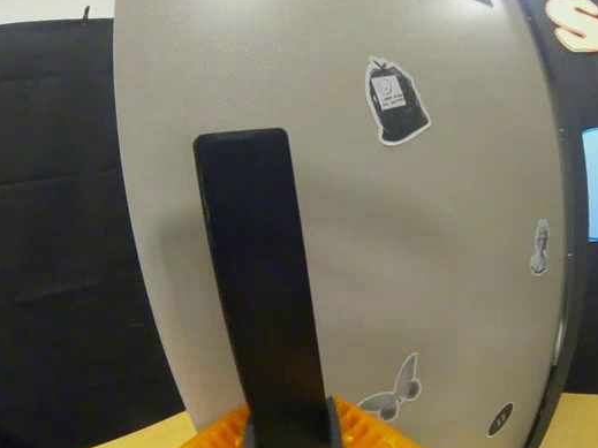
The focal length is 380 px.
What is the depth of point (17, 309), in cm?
78.8
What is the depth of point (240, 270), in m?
0.118
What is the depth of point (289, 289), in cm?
12.5
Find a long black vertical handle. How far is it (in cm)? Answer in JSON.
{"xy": [242, 159], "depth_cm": 11.4}
